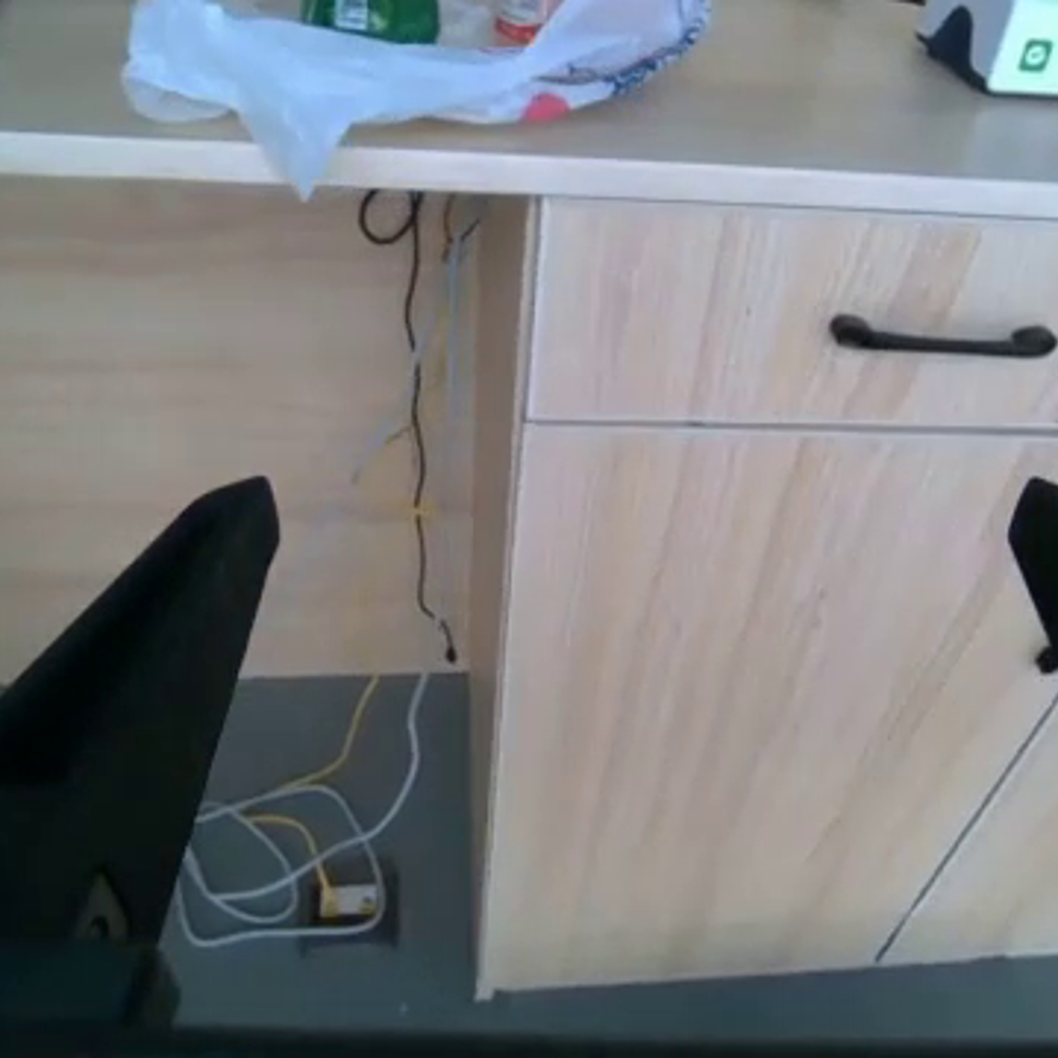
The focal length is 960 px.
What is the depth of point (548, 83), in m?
0.431
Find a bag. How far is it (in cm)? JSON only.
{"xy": [310, 83], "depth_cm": 37.5}
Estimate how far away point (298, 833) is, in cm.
114.8
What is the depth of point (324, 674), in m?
1.304
